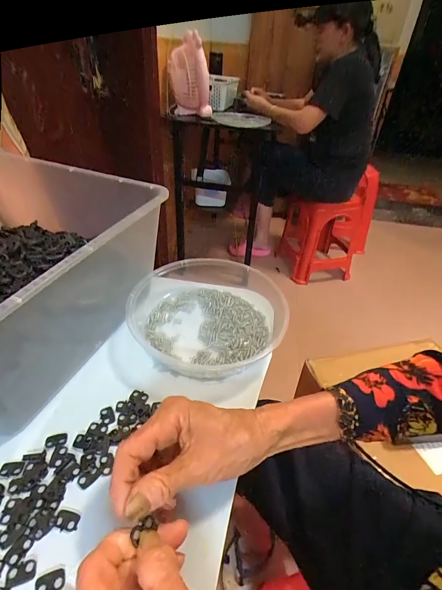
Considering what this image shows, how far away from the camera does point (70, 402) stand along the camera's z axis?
322mm

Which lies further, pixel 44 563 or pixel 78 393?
pixel 78 393

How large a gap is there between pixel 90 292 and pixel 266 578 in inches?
30.77

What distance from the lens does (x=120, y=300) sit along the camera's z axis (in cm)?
41.3

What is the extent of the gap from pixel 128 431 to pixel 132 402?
3.2 centimetres

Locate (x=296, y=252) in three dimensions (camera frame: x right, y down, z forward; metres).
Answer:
(0.486, -0.270, 2.070)

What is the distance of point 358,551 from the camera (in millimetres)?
379

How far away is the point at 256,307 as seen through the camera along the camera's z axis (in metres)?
0.44

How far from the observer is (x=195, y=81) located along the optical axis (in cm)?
120.4

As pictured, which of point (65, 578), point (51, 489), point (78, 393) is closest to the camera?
point (65, 578)

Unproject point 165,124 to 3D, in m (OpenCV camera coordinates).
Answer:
(-0.219, -0.671, 1.283)

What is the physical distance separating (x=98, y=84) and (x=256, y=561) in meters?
1.43

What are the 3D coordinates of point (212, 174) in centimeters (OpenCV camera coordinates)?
(-4.6, -62.6, 169.6)

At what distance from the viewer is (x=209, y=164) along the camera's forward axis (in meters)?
1.59

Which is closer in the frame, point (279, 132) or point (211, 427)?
point (211, 427)

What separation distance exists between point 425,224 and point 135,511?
109.74 inches

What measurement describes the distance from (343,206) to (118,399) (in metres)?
1.67

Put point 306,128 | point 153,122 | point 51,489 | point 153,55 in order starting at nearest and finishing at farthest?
point 51,489
point 153,55
point 153,122
point 306,128

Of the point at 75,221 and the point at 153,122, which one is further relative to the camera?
the point at 153,122

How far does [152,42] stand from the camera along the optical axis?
3.455 ft

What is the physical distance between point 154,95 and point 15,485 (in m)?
1.28

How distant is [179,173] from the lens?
1.43m

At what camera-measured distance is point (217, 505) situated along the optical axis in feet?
0.84
